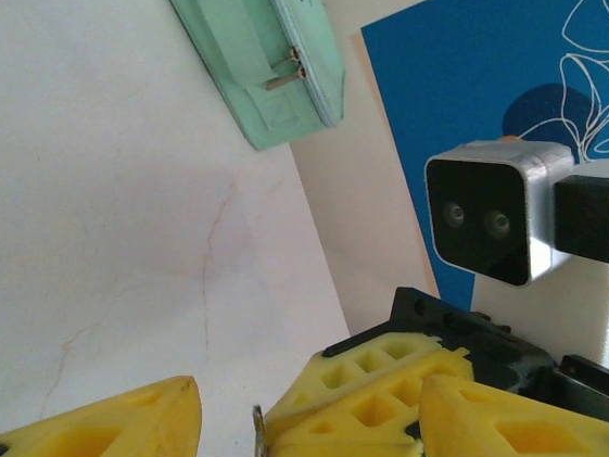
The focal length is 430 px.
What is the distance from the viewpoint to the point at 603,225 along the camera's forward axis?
0.12m

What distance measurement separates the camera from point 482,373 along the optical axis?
0.404 ft

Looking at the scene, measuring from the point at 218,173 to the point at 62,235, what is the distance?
0.17 m

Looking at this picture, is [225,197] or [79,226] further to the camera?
[225,197]

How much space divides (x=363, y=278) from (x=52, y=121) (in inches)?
19.25

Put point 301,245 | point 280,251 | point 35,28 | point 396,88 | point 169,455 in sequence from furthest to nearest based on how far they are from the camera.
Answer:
point 396,88 → point 301,245 → point 280,251 → point 35,28 → point 169,455

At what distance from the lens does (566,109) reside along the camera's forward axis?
531mm

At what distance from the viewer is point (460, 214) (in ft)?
0.47

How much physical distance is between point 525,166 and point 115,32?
0.866 feet

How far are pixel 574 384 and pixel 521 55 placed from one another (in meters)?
0.52

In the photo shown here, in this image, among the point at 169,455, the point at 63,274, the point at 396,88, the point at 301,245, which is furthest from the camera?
the point at 396,88

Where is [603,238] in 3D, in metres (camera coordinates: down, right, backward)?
(0.003, 0.083, -0.117)

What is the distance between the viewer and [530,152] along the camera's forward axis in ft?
0.42

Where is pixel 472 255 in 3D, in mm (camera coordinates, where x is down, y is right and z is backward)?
(9, 56, -143)

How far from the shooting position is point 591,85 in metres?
0.52

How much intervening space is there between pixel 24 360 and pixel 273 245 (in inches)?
10.70

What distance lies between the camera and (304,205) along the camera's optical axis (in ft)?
1.81

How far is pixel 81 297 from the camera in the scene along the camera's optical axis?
19.3 centimetres

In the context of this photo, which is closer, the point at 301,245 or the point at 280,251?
the point at 280,251

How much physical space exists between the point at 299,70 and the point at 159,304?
236mm

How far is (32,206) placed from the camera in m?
0.18

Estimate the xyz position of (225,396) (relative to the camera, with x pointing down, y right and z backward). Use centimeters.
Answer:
(10.9, -5.1, -27.4)

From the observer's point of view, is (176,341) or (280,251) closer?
(176,341)
